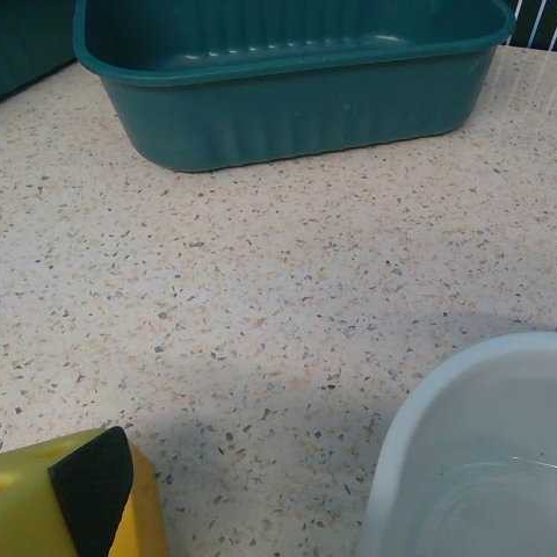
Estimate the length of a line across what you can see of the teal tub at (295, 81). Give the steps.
Real size ≈ 20.4 cm
Edge pixels: (103, 85), (482, 85)
Size in pixels = 482 - 103 = 379 px
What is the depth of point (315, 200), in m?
0.254
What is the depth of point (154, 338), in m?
0.194
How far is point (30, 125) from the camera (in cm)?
28.8
